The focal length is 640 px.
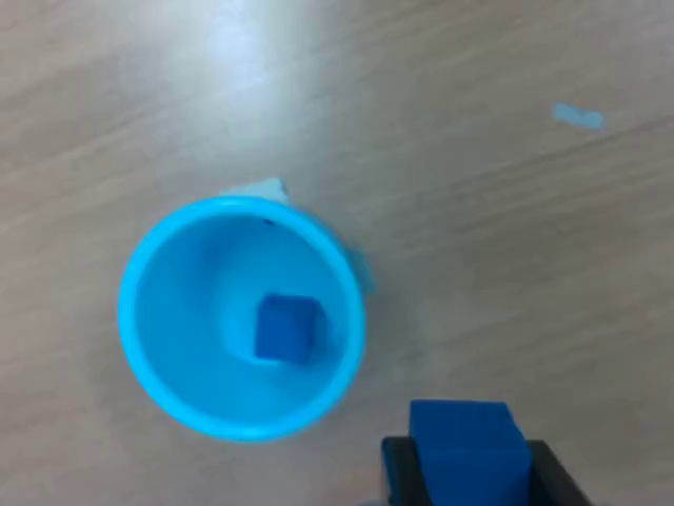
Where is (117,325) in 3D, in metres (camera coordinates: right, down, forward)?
(-0.115, 0.037, 0.341)

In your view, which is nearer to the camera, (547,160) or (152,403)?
(547,160)

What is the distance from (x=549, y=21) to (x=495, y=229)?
0.321ft

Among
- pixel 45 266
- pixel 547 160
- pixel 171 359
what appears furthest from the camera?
pixel 45 266

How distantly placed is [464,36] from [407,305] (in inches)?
5.18

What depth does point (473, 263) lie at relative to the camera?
1.044ft

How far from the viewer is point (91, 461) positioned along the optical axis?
1.164ft

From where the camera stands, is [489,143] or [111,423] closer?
[489,143]

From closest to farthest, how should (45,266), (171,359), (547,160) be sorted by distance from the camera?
(171,359) → (547,160) → (45,266)

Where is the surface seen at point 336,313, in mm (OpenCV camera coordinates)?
(0, 29, 316)

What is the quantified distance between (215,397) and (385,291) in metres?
0.099

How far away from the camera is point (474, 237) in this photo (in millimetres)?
316

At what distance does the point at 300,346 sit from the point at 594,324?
0.144m

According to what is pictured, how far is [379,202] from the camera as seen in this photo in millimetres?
318

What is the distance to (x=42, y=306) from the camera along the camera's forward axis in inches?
13.51

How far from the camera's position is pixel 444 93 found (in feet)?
1.007

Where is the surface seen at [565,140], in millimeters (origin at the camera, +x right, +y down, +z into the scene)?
(108, -54, 305)

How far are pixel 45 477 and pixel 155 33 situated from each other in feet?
0.804

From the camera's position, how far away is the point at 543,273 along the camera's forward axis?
316 millimetres

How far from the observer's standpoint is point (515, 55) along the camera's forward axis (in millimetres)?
301

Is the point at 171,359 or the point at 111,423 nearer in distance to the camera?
the point at 171,359

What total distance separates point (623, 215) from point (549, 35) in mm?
91

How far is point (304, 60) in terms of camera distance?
1.019 feet
